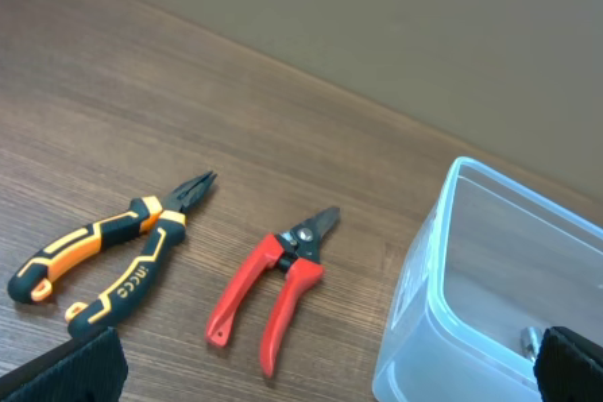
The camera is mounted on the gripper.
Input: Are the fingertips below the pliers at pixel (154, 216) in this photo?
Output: yes
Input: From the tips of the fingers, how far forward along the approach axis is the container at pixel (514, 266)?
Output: 0.235 m
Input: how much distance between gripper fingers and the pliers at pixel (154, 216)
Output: 0.228 m
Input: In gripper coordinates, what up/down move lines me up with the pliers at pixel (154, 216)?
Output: 0.069 m down
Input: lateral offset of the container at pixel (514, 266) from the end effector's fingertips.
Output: 0.153 m to the right
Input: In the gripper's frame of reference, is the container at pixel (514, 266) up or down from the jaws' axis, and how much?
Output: 0.147 m down
